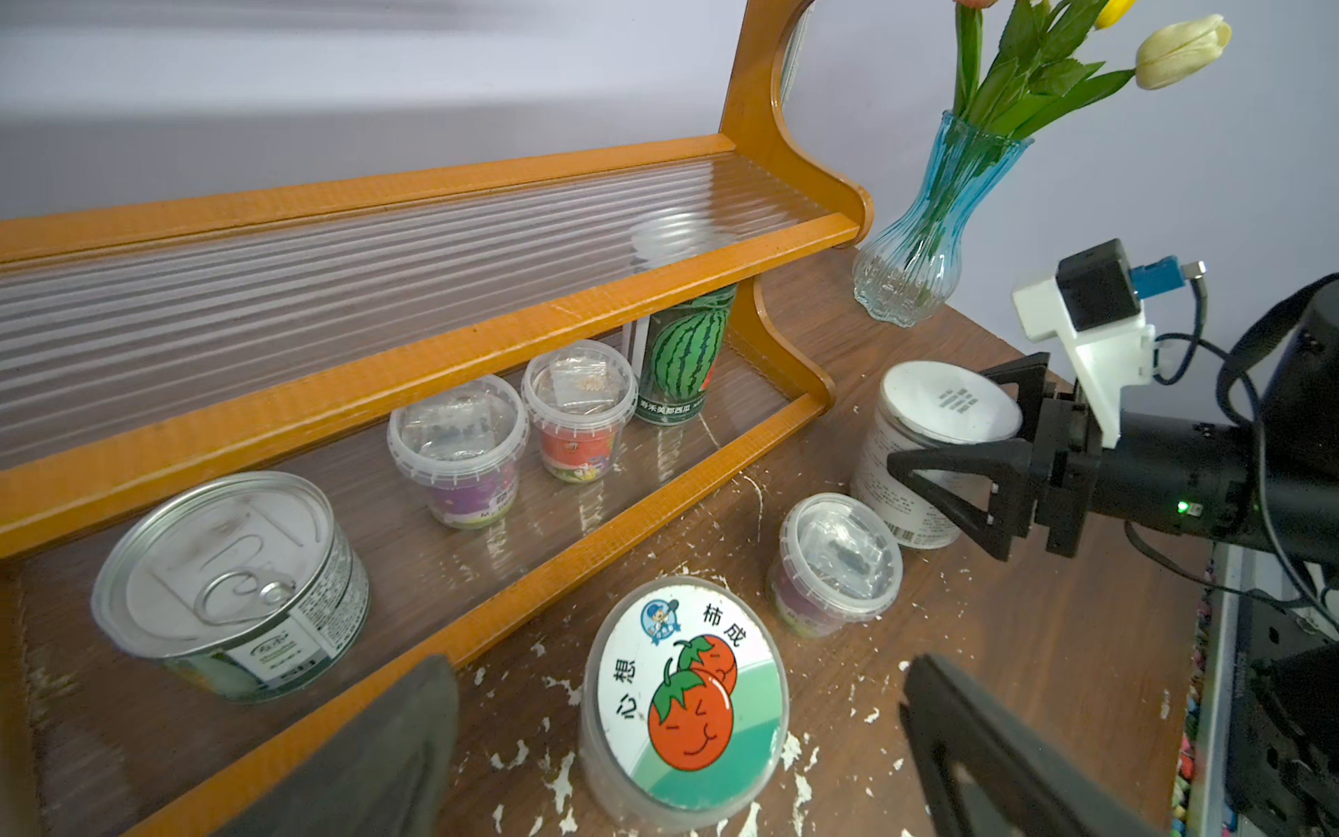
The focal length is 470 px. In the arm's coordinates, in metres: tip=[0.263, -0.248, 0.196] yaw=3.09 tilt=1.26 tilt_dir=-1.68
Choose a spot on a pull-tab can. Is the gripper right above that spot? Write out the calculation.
Pull-tab can: at (225, 572)
Where the gripper would land: (626, 780)
Offset right in the picture ~ -0.165 m
Offset up in the picture ~ 0.060 m
Picture right, in the arm's axes = (cos(yaw), sin(yaw)) = (cos(3.09), sin(3.09)) = (-0.999, 0.052)
Picture up, in the arm's axes = (-sin(yaw), cos(yaw)) = (-0.052, -0.999)
Move = offset right * picture right + offset up * picture up = -0.165 * (-0.999, 0.052) + 0.060 * (-0.052, -0.999) = (0.162, -0.069) m
Target = tip + move = (0.263, -0.248) + (0.162, -0.069) = (0.425, -0.317) m
Distance to move = sqrt(0.162**2 + (-0.069)**2) = 0.176 m
Lined up (within 0.02 m)? 0.176 >= 0.02, so no
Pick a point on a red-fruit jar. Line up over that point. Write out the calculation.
Red-fruit jar: at (689, 713)
Where the gripper would land: (626, 780)
Offset right in the picture ~ 0.023 m
Offset up in the picture ~ 0.020 m
Picture right, in the arm's axes = (cos(yaw), sin(yaw)) = (cos(3.09), sin(3.09)) = (-0.999, 0.052)
Picture up, in the arm's axes = (-sin(yaw), cos(yaw)) = (-0.052, -0.999)
Move = offset right * picture right + offset up * picture up = 0.023 * (-0.999, 0.052) + 0.020 * (-0.052, -0.999) = (-0.024, -0.019) m
Target = tip + move = (0.263, -0.248) + (-0.024, -0.019) = (0.239, -0.267) m
Distance to move = sqrt((-0.024)**2 + (-0.019)**2) = 0.031 m
Already lined up (within 0.02 m)? 0.031 >= 0.02, so no
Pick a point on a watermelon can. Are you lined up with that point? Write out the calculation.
Watermelon can: at (684, 354)
Where the gripper would land: (626, 780)
Offset right in the picture ~ 0.023 m
Offset up in the picture ~ 0.217 m
Picture right, in the arm's axes = (cos(yaw), sin(yaw)) = (cos(3.09), sin(3.09)) = (-0.999, 0.052)
Picture up, in the arm's axes = (-sin(yaw), cos(yaw)) = (-0.052, -0.999)
Move = offset right * picture right + offset up * picture up = 0.023 * (-0.999, 0.052) + 0.217 * (-0.052, -0.999) = (-0.034, -0.216) m
Target = tip + move = (0.263, -0.248) + (-0.034, -0.216) = (0.229, -0.464) m
Distance to move = sqrt((-0.034)**2 + (-0.216)**2) = 0.219 m
Lined up (within 0.02 m)? 0.219 >= 0.02, so no
